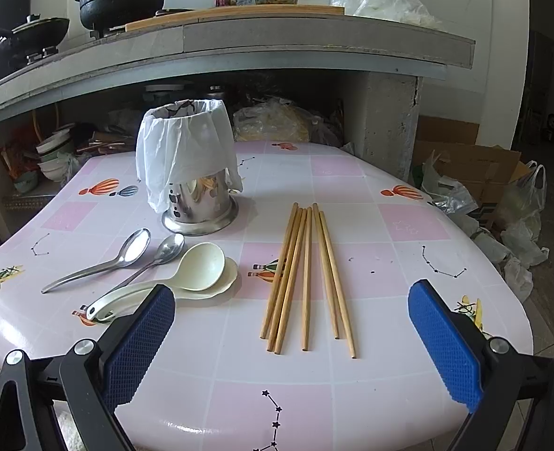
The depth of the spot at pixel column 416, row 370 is 21.6 cm.
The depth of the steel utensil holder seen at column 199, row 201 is 38.1 cm.
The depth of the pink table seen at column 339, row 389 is 21.1 cm.
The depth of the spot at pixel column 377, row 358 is 23.2 cm.
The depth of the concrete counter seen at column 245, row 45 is 46.2 cm.
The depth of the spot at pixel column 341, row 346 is 24.8 cm.
